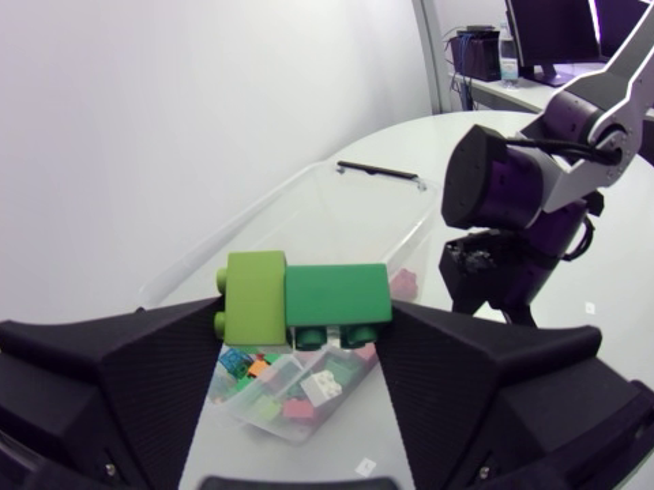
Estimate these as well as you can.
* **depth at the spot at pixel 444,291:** 40 cm
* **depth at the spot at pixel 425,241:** 30 cm
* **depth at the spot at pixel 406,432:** 7 cm
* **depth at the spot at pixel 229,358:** 34 cm
